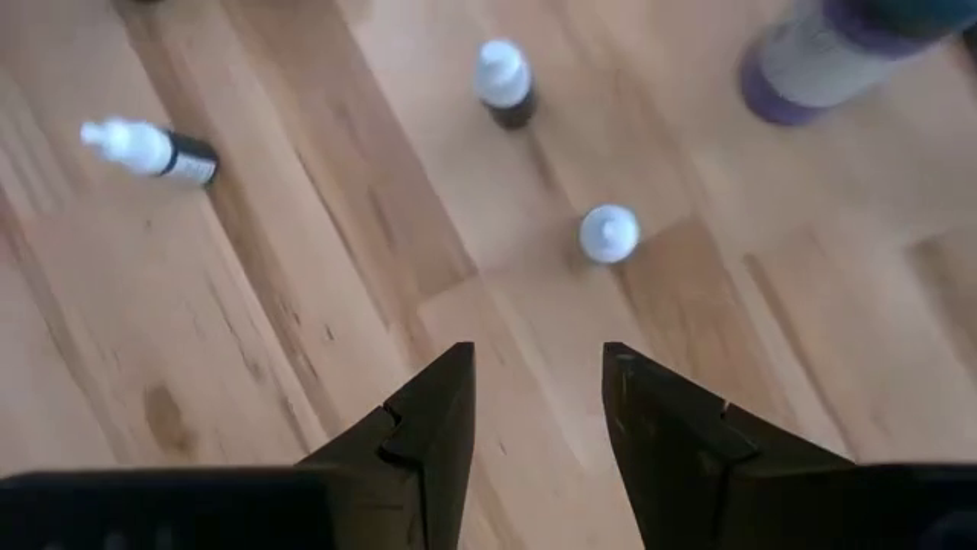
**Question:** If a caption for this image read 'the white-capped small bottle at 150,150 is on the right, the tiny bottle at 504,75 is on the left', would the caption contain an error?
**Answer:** yes

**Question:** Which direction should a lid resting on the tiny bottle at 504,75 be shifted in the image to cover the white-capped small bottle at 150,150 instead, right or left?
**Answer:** left

